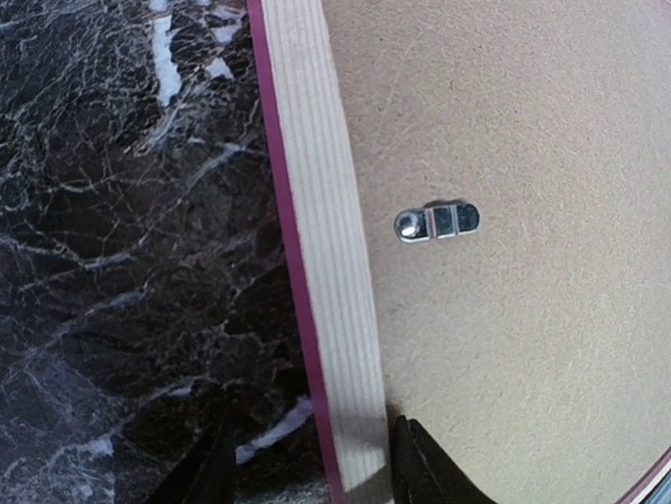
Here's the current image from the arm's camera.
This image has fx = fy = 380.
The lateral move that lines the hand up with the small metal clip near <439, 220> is 3.5 centimetres to the right.
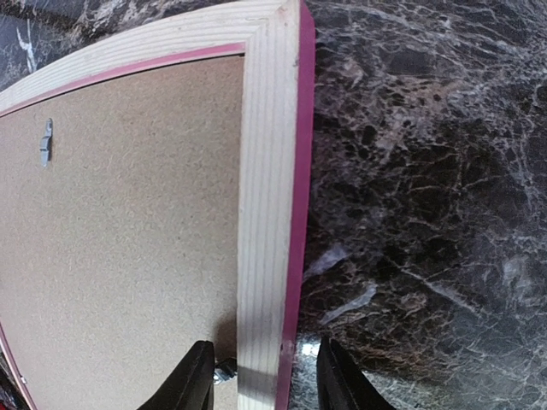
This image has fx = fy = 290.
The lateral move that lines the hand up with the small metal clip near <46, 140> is 11.0 centimetres to the left.
